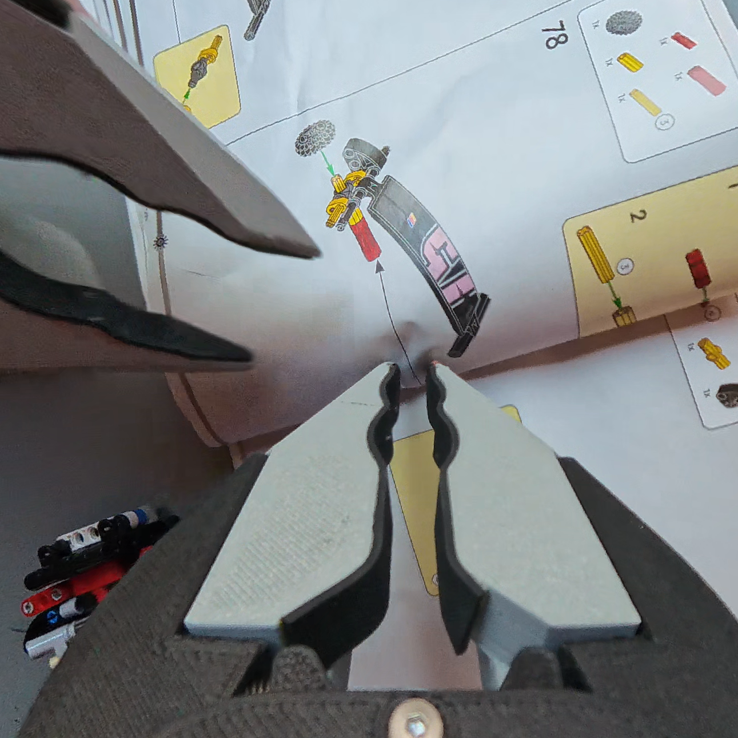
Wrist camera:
Is the surface at (269, 388) out past 20 centimetres from the camera?
no
Is the surface at (402, 654) out past 40 centimetres from the camera?
no
Is the surface at (639, 346) out past 10 centimetres from the camera?
yes
